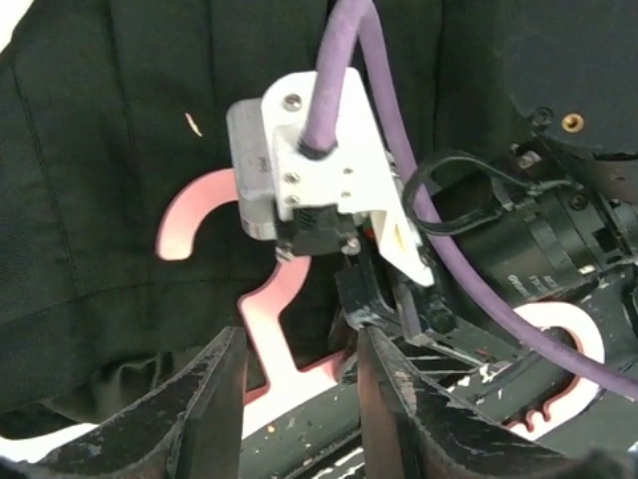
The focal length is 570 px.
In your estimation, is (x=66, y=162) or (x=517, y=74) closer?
(x=517, y=74)

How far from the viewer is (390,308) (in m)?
0.200

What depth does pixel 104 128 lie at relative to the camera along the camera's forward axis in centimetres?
25.5

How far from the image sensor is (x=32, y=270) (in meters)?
0.260

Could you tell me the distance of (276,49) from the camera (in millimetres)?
276

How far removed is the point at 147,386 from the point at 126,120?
130mm

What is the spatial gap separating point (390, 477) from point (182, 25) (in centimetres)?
23.0

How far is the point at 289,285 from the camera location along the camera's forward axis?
0.952 ft

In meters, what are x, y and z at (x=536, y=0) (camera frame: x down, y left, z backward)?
(-0.058, -0.053, -0.144)

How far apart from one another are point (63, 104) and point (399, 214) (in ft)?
0.531

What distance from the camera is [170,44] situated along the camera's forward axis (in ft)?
0.857

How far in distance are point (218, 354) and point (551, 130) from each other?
94 mm

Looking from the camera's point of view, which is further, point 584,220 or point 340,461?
point 340,461

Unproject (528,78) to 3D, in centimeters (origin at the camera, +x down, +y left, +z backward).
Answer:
(-3.9, -5.1, -14.3)

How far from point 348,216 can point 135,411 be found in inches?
3.73

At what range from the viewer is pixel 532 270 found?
20.6 centimetres

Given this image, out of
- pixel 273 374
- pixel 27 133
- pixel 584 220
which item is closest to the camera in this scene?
pixel 584 220

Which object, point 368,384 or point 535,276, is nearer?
point 368,384

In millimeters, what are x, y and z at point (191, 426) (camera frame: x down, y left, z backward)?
(27, 19, -82)

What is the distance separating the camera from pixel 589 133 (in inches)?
5.31

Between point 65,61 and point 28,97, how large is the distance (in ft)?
0.075

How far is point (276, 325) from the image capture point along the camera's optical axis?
0.288m

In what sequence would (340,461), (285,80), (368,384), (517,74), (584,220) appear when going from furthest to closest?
(340,461) > (584,220) > (285,80) > (517,74) > (368,384)
